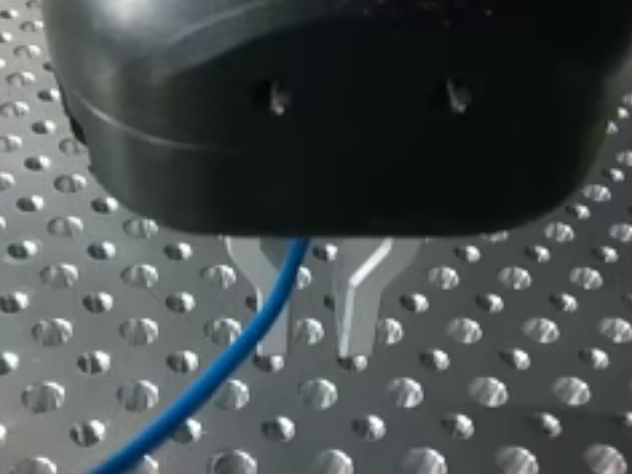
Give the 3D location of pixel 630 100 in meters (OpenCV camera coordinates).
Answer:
(0.117, -0.050, 0.318)

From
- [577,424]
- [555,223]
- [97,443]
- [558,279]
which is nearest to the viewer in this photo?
[97,443]

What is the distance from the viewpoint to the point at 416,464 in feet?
0.56

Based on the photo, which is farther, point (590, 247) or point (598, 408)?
point (590, 247)

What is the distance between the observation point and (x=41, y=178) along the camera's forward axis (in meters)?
0.23

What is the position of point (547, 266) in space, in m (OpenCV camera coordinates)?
(0.063, 0.008, 0.230)

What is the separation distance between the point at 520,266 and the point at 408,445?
0.07 meters

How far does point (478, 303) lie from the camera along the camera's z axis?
216 mm

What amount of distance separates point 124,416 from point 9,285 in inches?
2.00

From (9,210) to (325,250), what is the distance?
8.7 centimetres

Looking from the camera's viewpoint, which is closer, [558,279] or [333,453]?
[333,453]

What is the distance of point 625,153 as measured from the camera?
285 millimetres

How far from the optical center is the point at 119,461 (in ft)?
0.52

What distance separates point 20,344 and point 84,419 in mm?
27

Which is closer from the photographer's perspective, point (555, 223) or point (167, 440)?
point (167, 440)

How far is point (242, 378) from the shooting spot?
7.13 inches

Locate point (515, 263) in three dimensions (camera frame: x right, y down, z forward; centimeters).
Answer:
(5.5, 0.8, 22.8)

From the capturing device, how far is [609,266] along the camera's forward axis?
23.3 cm

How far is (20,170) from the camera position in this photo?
0.762 feet

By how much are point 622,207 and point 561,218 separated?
0.02m

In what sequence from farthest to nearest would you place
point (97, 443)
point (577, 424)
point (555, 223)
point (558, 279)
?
point (555, 223)
point (558, 279)
point (577, 424)
point (97, 443)

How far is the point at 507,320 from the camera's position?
0.688 ft

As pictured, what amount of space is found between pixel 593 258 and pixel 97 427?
14.6 centimetres
